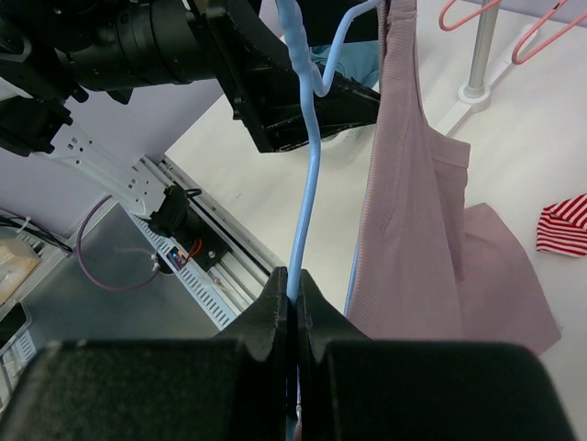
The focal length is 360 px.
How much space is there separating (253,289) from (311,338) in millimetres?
601

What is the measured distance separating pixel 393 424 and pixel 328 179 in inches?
27.23

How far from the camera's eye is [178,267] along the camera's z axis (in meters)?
0.738

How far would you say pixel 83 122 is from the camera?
0.787 m

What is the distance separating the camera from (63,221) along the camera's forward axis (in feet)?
2.889

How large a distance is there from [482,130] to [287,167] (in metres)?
0.377

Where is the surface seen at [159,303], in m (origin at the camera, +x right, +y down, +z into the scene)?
(-0.278, 0.159, 0.721)

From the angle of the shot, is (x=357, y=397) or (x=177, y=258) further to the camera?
(x=177, y=258)

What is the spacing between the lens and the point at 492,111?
0.655 m

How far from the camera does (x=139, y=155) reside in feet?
3.047

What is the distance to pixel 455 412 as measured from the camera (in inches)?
1.15

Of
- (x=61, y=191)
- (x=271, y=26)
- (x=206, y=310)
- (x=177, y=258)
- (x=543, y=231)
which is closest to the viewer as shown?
(x=543, y=231)

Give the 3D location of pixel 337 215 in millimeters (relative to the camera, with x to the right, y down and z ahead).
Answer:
(74, -17, 670)

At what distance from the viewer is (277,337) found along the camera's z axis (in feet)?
0.250

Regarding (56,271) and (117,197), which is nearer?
(117,197)

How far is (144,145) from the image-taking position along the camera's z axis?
92.2 centimetres

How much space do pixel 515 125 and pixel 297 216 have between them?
16.65 inches

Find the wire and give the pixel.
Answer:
(309,185)
